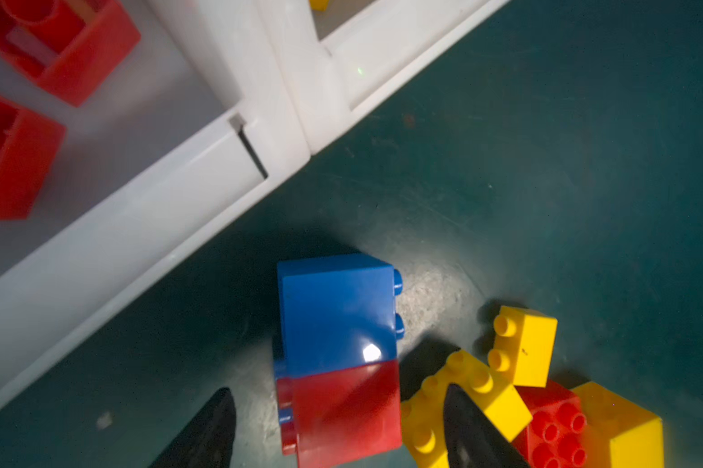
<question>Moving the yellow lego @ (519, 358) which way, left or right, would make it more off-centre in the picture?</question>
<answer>right</answer>
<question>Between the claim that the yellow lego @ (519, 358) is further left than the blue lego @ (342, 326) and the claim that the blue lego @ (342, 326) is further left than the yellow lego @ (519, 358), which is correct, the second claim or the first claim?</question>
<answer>the second claim</answer>
